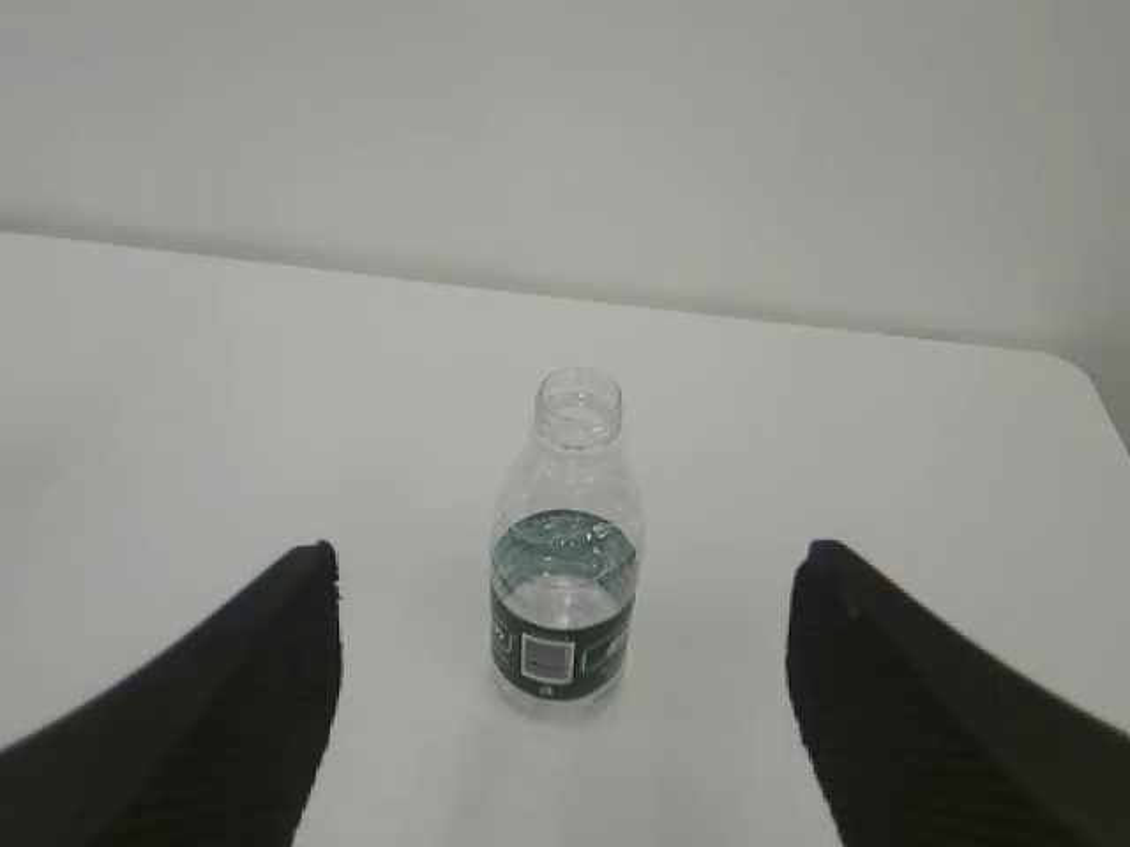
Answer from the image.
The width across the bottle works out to 2.3 inches.
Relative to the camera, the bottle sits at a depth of 12.5 inches.
